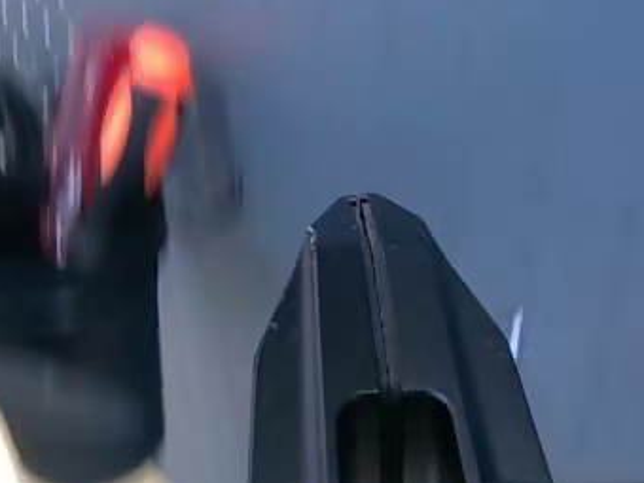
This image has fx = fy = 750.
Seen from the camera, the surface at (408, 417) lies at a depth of 91 millimeters.
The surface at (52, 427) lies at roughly 294 millimeters from the camera.
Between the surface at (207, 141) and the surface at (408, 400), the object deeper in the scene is the surface at (207, 141).
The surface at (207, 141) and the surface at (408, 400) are 246 millimeters apart.
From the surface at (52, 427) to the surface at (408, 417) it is 238 millimeters.
